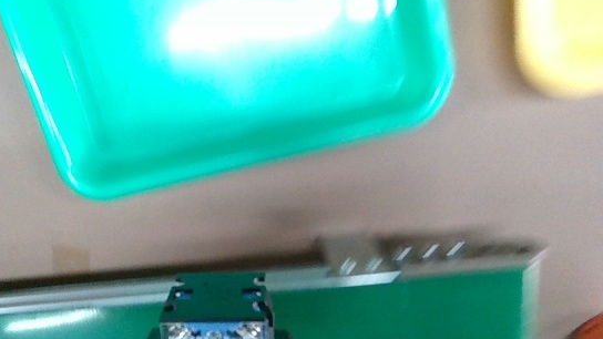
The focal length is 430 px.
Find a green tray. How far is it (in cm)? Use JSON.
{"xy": [180, 54], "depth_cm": 27.8}
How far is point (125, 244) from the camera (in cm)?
31.9
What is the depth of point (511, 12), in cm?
25.8
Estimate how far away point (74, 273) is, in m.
0.328
